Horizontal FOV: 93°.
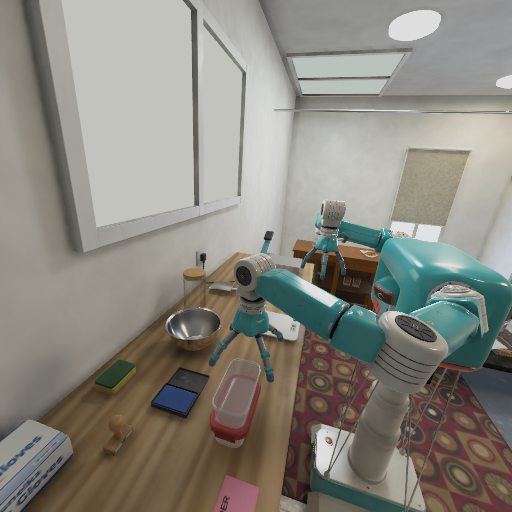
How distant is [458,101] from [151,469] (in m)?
4.508

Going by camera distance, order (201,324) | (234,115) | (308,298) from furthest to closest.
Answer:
(234,115), (201,324), (308,298)

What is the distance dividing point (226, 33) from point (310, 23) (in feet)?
3.260

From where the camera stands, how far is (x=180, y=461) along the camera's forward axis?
1.802 feet

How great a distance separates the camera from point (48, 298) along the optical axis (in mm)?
596

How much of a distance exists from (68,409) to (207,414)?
14.48 inches

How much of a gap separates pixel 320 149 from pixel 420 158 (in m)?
1.356

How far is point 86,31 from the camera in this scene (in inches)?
22.84

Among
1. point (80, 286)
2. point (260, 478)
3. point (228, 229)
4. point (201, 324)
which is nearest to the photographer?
point (260, 478)

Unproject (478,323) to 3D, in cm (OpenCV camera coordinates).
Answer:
(43.5, 13.2, 47.4)

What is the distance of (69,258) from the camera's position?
0.632 metres

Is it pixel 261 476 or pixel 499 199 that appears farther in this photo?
pixel 499 199

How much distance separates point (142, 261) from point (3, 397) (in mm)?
488

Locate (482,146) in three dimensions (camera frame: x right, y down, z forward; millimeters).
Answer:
(2947, -1425, 3158)

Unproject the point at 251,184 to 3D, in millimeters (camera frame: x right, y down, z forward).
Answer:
(-39, -614, 2085)

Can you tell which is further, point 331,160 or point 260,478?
point 331,160

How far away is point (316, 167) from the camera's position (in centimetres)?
376.3

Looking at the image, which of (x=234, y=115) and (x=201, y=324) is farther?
(x=234, y=115)

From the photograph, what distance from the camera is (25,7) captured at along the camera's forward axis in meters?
0.472

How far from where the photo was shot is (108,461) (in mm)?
540

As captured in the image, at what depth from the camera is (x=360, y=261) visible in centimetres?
246.6

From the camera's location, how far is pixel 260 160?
2244mm

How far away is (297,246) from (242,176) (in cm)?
122.0
